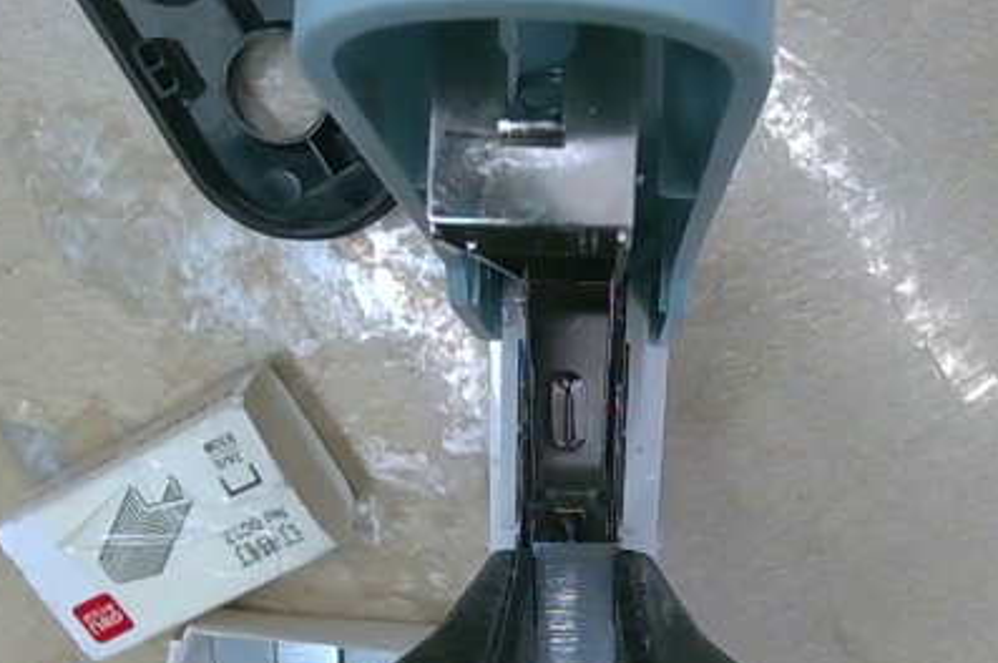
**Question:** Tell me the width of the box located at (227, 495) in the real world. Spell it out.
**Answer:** Thirty-two millimetres.

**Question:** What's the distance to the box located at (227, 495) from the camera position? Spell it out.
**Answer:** One hundred sixty-five millimetres.

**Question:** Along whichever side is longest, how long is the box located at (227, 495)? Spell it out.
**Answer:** Fifty-six millimetres.

